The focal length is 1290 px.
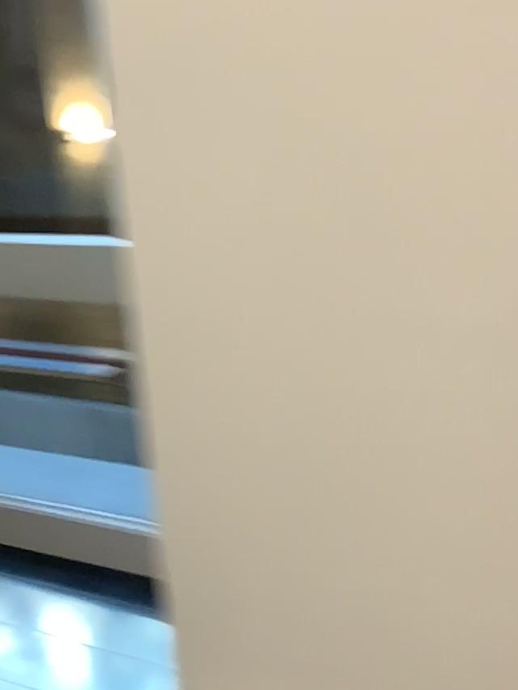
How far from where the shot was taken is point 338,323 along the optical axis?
2079 mm

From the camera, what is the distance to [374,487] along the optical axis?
213 centimetres

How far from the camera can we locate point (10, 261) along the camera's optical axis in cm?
272

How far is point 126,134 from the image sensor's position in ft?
7.26

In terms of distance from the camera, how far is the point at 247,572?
7.61ft

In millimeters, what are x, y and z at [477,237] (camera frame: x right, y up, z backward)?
(320, 157, -1916)

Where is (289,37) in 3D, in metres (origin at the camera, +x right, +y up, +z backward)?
(0.05, 0.47, -1.99)

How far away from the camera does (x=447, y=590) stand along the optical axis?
6.91ft

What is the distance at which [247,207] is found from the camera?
211 centimetres

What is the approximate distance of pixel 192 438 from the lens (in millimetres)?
2299

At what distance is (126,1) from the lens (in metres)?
2.11

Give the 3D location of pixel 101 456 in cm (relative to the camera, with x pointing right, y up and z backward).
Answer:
(-48, -34, -389)
